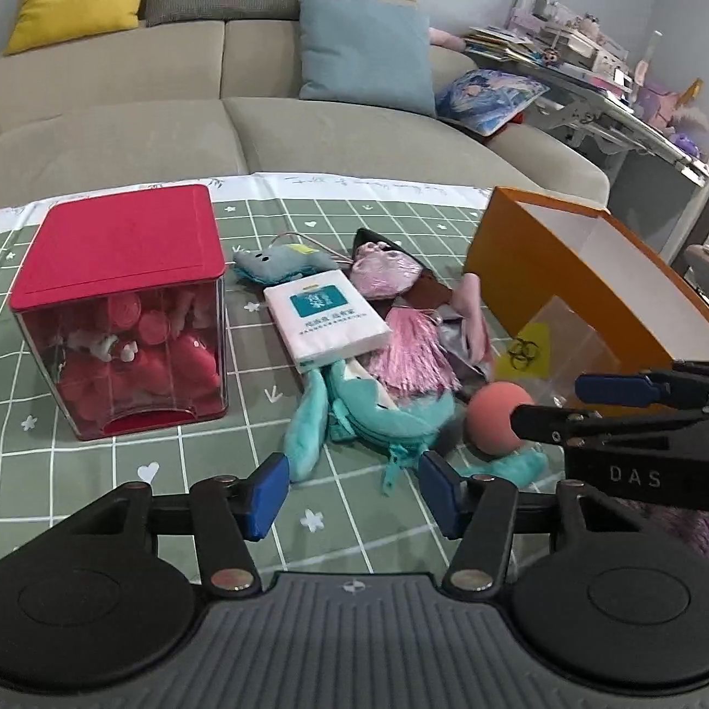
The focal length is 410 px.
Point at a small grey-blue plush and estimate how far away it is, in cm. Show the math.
Position in the image: (280, 262)
Edge pixels: (236, 272), (327, 253)
Size in the image = sqrt((327 - 236)^2 + (272 - 253)^2) = 93 px
Actual size ≈ 8.5 cm
Depth = focal length * actual size / size in the image = 410 * 8.5 / 93 = 37.5 cm
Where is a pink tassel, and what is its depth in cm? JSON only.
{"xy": [411, 349], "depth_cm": 29.6}
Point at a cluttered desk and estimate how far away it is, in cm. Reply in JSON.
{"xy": [596, 82], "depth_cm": 89.1}
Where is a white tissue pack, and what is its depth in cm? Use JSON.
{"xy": [324, 322], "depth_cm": 28.6}
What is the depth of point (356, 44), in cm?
93.7
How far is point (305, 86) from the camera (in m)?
0.95
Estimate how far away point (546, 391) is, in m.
0.31
